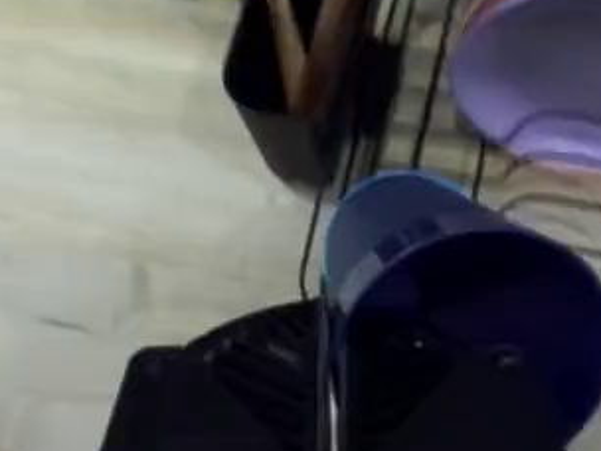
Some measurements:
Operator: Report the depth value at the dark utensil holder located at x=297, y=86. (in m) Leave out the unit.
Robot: 0.386
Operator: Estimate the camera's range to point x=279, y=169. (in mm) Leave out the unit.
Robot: 410
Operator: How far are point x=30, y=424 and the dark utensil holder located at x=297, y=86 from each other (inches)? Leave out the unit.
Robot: 9.8
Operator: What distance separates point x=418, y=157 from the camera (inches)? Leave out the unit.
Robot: 18.2
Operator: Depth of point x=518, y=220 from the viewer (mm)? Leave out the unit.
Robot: 453
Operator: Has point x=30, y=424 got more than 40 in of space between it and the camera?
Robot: no
